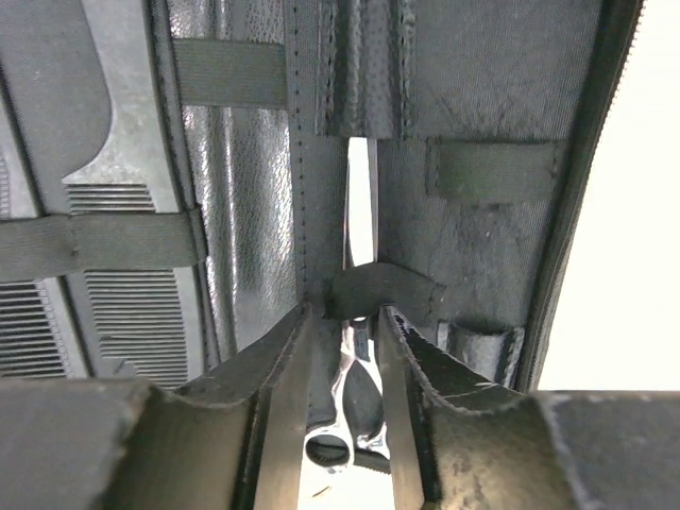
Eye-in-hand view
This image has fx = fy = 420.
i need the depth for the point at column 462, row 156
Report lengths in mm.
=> 125 mm
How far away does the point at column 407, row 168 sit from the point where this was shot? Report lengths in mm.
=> 131 mm
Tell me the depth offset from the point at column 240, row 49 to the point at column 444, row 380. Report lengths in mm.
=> -34 mm
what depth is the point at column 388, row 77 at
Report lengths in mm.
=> 116 mm
